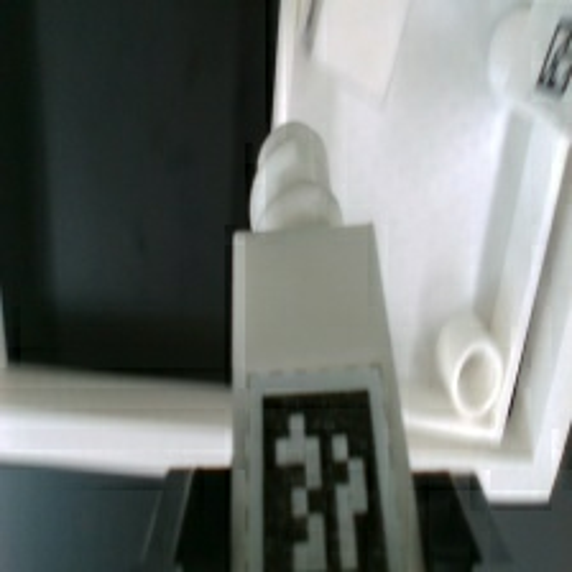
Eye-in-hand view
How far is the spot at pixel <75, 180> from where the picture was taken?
approx. 0.24 m

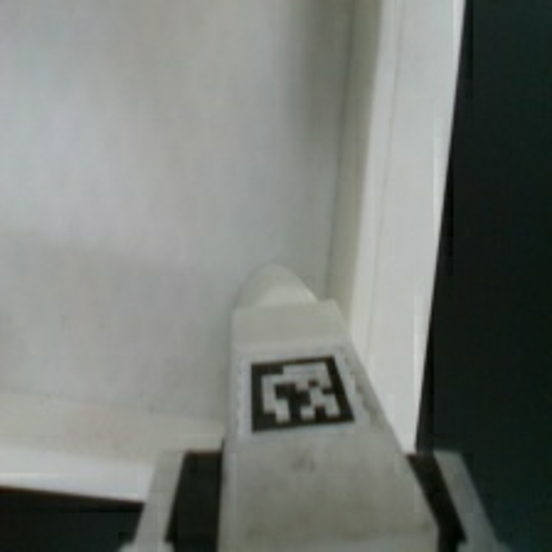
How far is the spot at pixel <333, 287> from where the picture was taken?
approx. 0.14 m

